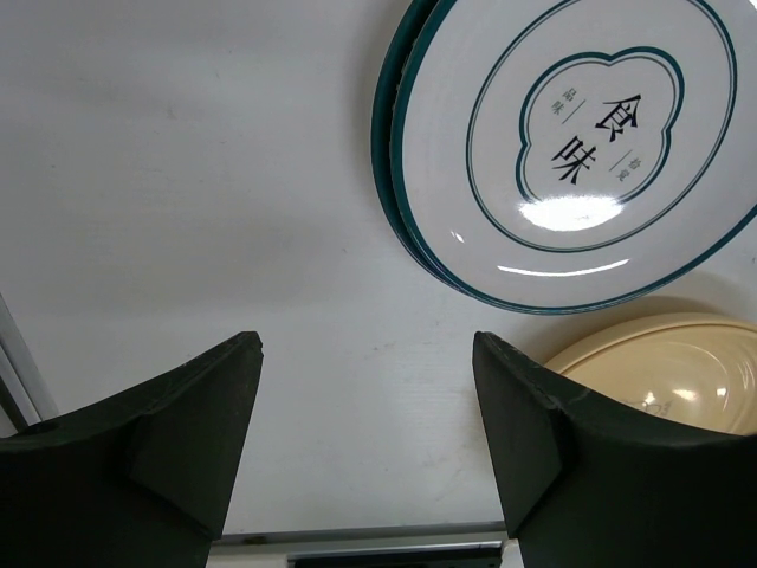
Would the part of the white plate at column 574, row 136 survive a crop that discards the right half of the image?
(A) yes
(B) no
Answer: (B) no
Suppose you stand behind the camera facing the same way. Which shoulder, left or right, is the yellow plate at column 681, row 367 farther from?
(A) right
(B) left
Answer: (B) left
